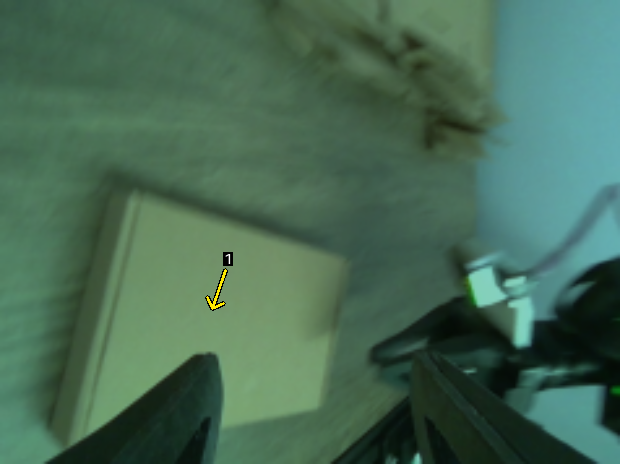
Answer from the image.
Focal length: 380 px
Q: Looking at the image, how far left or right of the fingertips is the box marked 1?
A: 6.4 cm left
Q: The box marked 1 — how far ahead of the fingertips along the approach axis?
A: 12.5 cm
